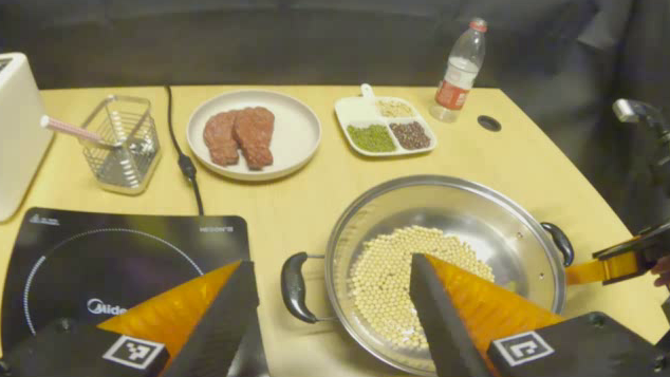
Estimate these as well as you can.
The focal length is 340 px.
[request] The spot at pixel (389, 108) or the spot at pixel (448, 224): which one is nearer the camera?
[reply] the spot at pixel (448, 224)
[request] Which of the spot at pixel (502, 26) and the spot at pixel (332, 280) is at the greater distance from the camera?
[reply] the spot at pixel (502, 26)
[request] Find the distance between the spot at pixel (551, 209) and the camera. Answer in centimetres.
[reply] about 52.0 centimeters
